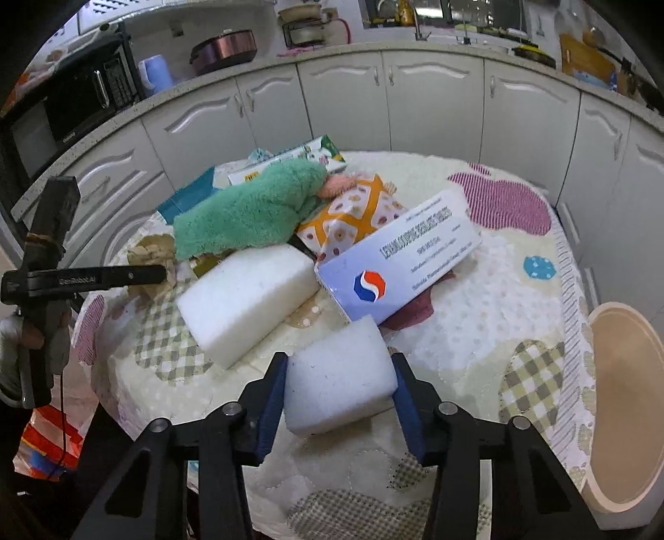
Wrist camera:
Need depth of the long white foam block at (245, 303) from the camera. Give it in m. About 0.145 m.
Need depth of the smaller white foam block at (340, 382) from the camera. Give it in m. About 0.104 m.
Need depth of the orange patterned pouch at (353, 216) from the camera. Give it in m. About 0.165 m.
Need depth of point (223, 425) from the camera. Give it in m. About 0.068 m.
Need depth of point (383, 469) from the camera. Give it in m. About 0.104 m.
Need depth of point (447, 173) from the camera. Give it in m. About 0.265 m.
